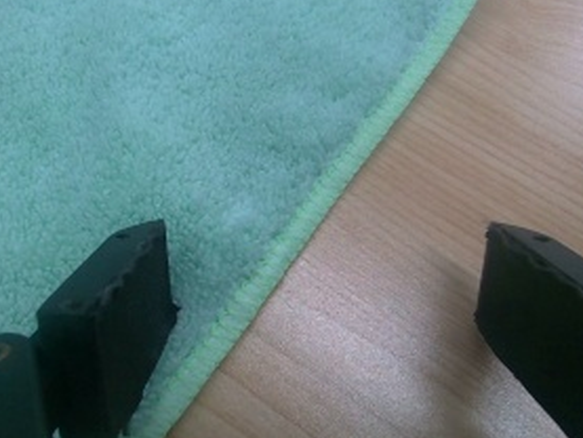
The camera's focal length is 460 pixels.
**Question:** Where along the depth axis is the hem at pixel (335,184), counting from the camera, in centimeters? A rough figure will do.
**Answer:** 12

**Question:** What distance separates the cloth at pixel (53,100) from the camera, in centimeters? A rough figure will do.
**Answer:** 13

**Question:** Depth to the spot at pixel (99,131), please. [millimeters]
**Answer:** 113

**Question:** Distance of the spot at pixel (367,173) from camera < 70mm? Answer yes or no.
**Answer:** No

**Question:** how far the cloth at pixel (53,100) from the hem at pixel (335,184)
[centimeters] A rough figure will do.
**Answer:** 8

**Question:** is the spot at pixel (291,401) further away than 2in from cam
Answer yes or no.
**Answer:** Yes

